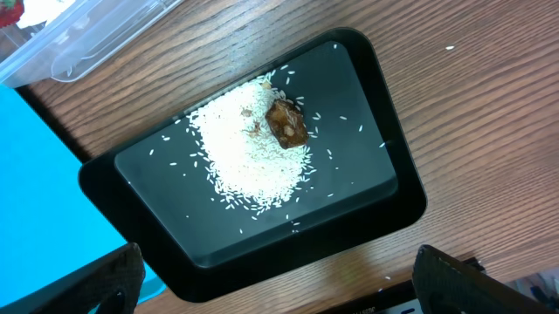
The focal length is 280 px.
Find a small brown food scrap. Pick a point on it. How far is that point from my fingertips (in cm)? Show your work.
Where the fingertips would meet: at (276, 259), depth ~ 9.5 cm
Small brown food scrap: at (284, 117), depth ~ 24.1 cm
Forward = object depth - fingertip depth = 24.1 - 9.5 = 14.6 cm
Right of the fingertips ~ 0.6 cm
Down from the fingertips ~ -6.8 cm
Total distance = sqrt(forward**2 + right**2 + down**2) = sqrt(14.6**2 + 0.6**2 + (-6.8)**2) = 16.1 cm
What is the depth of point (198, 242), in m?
0.321
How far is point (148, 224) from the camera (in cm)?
29.9
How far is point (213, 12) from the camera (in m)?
0.231
